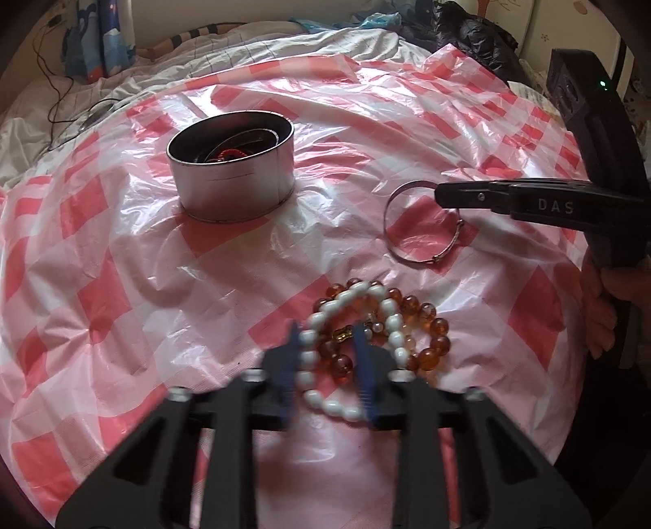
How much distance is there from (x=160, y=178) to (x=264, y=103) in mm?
160

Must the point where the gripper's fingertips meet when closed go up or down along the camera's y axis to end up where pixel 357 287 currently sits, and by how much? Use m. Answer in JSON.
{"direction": "up", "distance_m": 0.023}

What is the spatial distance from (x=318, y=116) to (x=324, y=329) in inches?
8.93

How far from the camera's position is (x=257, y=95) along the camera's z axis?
263 millimetres

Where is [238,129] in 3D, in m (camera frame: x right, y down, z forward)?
(-0.076, -0.122, 0.193)

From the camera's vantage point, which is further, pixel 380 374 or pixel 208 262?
pixel 208 262

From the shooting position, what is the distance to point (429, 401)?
64 millimetres

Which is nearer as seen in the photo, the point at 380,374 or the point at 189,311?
the point at 380,374

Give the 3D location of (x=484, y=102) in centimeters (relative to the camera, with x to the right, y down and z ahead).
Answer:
(39.8, -40.1, 42.3)

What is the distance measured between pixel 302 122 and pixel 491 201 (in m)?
0.209

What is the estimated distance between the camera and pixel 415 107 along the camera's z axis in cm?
30.0

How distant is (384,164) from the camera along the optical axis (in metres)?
0.208

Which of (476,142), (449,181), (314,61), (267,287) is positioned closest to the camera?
(267,287)

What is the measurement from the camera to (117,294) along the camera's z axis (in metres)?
0.124

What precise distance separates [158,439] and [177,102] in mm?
412

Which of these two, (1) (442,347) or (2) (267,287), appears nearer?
(1) (442,347)

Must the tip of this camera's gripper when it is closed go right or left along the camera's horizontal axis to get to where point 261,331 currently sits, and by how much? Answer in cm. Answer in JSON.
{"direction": "left", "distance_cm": 3.3}

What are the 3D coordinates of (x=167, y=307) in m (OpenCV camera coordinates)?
(-0.092, 0.025, 0.127)

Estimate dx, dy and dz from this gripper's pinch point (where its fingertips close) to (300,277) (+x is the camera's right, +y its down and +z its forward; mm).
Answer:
(-13, -28, 16)

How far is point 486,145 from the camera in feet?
0.922

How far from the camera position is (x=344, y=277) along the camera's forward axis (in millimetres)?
149

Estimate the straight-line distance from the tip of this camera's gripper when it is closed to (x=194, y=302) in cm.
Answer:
7.5

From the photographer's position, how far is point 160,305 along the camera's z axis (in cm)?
12.7

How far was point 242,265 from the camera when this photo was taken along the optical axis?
5.72 inches

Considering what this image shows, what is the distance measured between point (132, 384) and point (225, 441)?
99 millimetres

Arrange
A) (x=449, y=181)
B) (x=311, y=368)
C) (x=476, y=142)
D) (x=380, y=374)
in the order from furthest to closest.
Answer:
(x=476, y=142)
(x=449, y=181)
(x=311, y=368)
(x=380, y=374)

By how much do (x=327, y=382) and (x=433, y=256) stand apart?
0.104 metres
